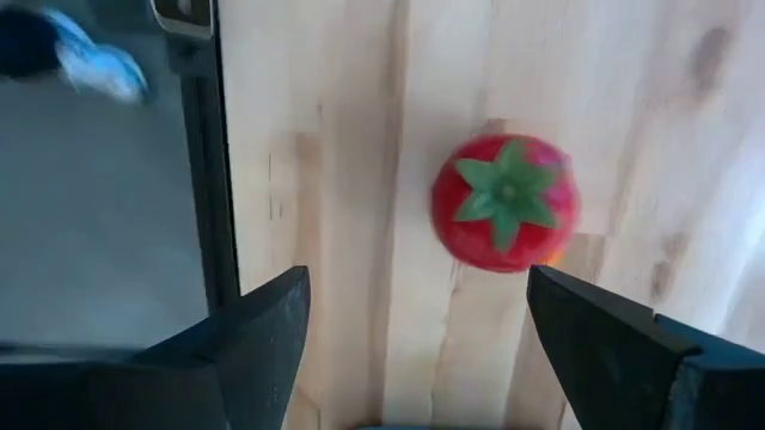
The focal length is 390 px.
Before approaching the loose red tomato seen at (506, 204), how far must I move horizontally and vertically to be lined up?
37 millimeters right, 4 millimeters up
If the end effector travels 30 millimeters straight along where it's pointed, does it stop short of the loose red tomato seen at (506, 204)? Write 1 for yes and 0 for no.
1
